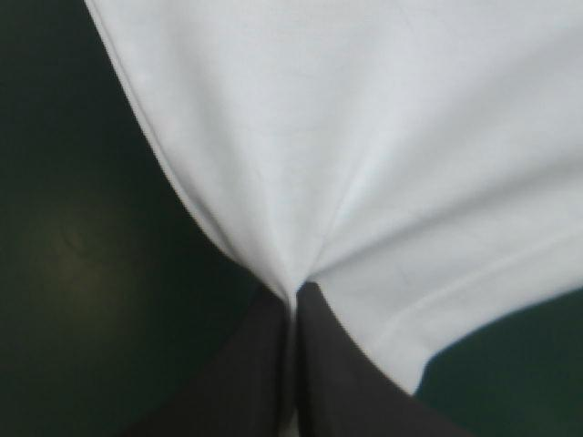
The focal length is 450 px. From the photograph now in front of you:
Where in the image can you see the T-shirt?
[364,137]

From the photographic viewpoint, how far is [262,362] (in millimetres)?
81

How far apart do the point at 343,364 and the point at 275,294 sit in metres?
0.032

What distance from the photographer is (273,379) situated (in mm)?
74

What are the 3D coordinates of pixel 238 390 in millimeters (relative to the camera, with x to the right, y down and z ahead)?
(-8, 30, 70)

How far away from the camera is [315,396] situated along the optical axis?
71mm

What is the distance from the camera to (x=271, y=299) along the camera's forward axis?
10.4 centimetres

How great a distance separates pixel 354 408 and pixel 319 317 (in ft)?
0.103

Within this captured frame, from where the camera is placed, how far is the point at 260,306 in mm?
101

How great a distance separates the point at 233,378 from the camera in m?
0.074

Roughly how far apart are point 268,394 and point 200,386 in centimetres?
1.1

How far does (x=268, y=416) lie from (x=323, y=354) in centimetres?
2.1

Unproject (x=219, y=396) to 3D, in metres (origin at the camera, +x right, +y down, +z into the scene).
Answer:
(-0.010, 0.030, 0.069)

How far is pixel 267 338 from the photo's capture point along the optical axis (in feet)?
0.291

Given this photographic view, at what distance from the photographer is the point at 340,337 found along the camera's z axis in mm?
90
